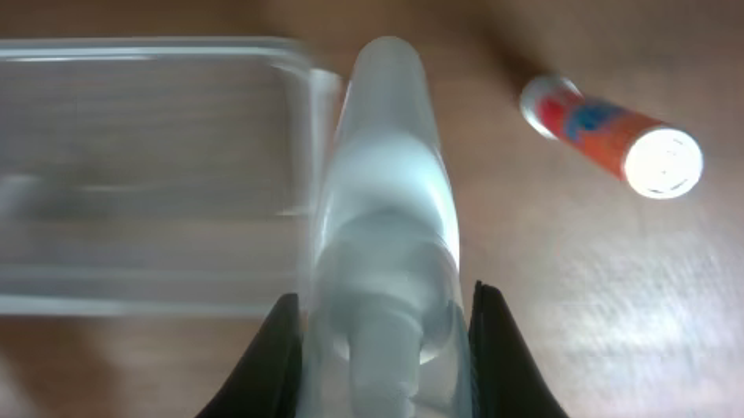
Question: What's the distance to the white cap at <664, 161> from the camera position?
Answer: 0.19 m

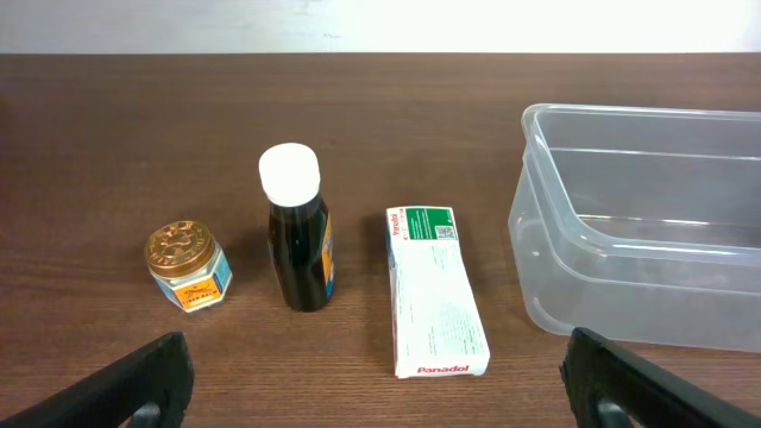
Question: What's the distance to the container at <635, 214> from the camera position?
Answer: 0.32 m

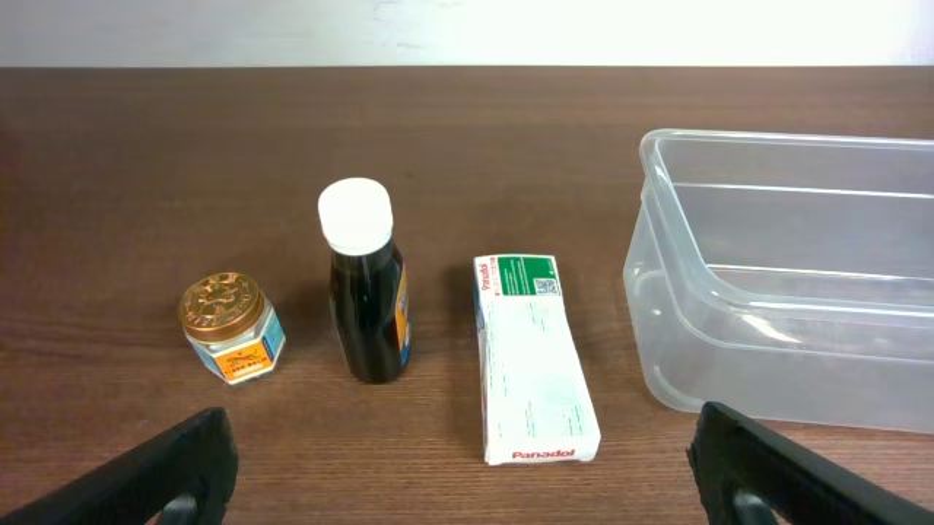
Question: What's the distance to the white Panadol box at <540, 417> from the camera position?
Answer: 0.22 m

